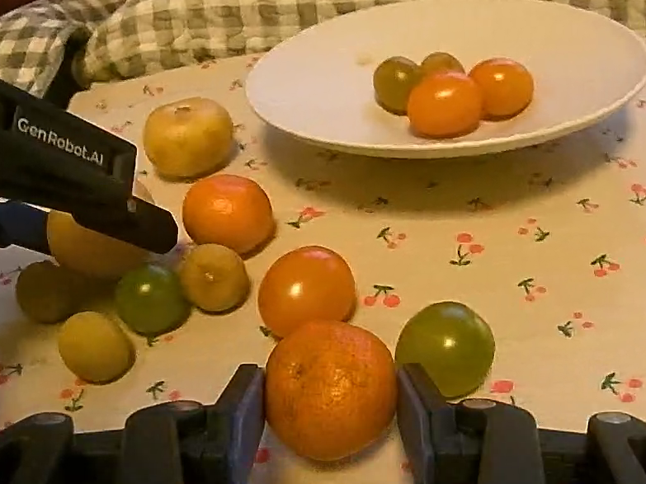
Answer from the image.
Which direction, right or left in the image, do you nudge the yellow fruit seen at (x=185, y=136) to move it nearer the orange tomato seen at (x=506, y=84)?
Options: right | left
right
From the camera's angle, does the yellow fruit seen at (x=185, y=136) head right if it's pushed away from the orange tomato seen at (x=506, y=84)?
Options: yes | no
no
